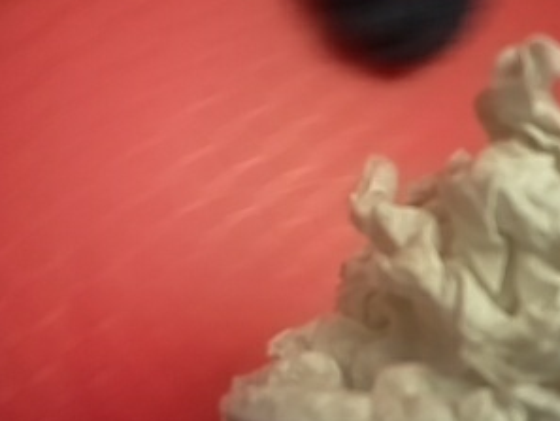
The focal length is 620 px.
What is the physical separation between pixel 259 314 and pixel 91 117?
5.5cm

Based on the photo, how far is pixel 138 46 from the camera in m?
0.142

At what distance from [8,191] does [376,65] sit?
8.7cm

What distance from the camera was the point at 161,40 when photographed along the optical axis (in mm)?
143

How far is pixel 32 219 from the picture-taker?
133 mm

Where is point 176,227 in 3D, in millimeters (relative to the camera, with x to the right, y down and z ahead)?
(-23, 4, 138)

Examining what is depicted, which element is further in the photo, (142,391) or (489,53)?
(489,53)

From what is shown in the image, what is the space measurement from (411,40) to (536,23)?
4.1 centimetres

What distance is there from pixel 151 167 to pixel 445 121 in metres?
0.071

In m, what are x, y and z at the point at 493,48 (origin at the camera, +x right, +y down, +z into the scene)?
(0.054, -0.041, 0.159)

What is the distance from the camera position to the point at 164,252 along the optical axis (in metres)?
0.137

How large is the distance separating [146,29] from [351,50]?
0.153 ft

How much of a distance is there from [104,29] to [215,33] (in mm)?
24

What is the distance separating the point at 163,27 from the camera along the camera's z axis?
14.4 centimetres

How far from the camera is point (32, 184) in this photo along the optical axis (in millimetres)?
134

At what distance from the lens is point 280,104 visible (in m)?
0.146

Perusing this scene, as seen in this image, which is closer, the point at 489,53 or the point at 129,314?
the point at 129,314

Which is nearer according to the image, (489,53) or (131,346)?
(131,346)

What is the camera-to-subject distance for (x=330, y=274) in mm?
143

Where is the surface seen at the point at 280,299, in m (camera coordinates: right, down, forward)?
(0.000, 0.020, 0.141)

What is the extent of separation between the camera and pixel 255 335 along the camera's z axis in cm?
13.8
